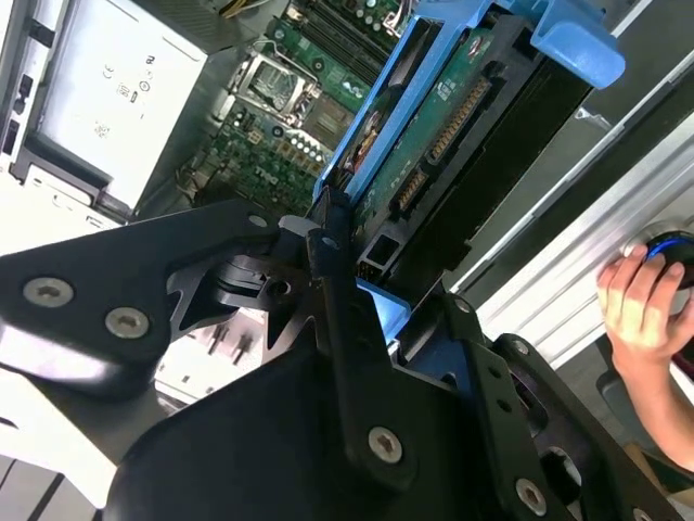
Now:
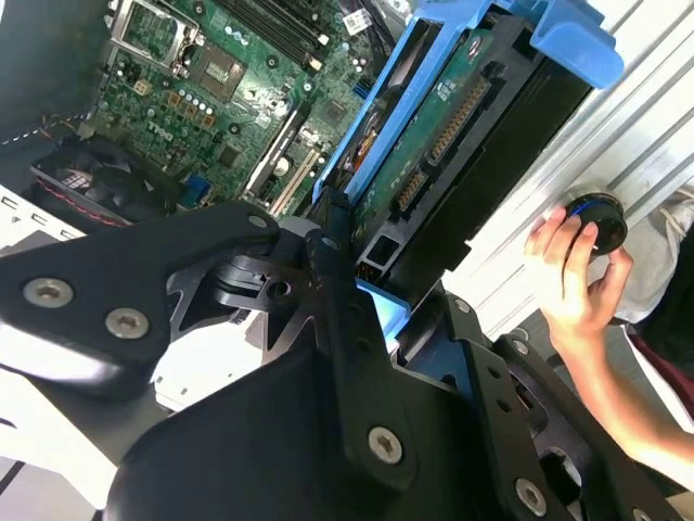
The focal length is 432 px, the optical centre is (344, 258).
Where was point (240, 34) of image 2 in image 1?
[356, 88]
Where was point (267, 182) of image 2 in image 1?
hidden
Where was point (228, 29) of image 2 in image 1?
[346, 84]
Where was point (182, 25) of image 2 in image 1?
[302, 80]
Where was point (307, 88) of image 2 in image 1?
hidden
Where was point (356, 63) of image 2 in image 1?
hidden
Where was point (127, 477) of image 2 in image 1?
on the gripper
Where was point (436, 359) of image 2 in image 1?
on the gripper
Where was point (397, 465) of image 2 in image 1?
on the gripper
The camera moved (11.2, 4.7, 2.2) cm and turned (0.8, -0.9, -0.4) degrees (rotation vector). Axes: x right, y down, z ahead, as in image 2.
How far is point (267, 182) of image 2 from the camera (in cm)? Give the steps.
Same point in image 1: hidden, so can't triangulate
Estimated depth ~ 44.1 cm
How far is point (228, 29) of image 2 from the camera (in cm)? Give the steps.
Same point in image 1: (346, 84)
Lens distortion: small
Corrected for the turn = (346, 84) rotated by (-0.8, 0.9, 0.4) degrees = (354, 91)
Disparity in x = 354 - 228 = 126 px
Pixels from centre = 354 - 344 = 10 px
Depth = (focal length * move right - pixels from centre * move ahead) / disparity = (432 * 11.2 - 10 * 2.2) / 126 = (4838.4 - 22) / 126 = 4816.4 / 126 = 38.2 cm
